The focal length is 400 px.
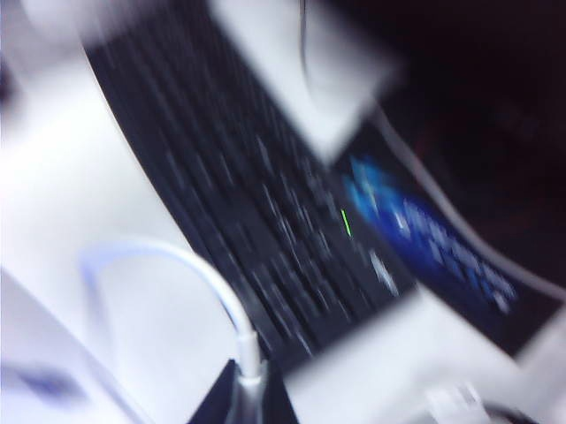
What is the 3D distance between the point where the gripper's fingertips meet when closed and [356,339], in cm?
25.8

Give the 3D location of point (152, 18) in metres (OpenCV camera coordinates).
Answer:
(-0.157, -0.223, 0.470)

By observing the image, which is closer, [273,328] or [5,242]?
[273,328]

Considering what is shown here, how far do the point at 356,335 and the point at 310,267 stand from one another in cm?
6.7

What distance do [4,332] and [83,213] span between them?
0.131 m

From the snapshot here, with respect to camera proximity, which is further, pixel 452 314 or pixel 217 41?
pixel 217 41

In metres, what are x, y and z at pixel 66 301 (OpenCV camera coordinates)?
(-0.201, 0.083, 0.368)

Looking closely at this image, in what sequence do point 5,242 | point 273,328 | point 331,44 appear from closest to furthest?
1. point 273,328
2. point 5,242
3. point 331,44

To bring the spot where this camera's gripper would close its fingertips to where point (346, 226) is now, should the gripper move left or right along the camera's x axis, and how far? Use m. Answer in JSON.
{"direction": "right", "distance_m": 0.061}

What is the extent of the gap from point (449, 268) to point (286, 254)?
0.142 meters

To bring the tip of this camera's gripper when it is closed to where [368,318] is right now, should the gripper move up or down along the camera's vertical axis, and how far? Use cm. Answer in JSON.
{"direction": "down", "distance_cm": 5.1}

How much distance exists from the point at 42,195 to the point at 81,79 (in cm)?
19.4

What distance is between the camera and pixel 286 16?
1.671ft

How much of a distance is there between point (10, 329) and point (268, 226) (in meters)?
0.264

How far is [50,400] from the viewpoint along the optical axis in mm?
351

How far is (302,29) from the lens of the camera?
0.499 meters

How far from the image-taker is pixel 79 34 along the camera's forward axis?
0.514 m

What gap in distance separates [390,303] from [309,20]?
36.4 centimetres

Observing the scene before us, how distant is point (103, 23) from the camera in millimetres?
515

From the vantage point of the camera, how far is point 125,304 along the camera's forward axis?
365mm

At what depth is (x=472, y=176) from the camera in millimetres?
373

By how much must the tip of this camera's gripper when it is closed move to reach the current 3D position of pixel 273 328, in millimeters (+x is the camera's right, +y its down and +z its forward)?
(-3, 60, 238)

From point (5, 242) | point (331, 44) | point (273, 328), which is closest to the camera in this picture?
point (273, 328)

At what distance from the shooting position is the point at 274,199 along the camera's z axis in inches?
14.53

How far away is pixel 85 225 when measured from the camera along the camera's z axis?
39.8 centimetres

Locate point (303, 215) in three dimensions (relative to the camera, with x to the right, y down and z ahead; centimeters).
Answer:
(1.4, 0.5, 36.2)

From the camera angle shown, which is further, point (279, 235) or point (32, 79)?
point (32, 79)
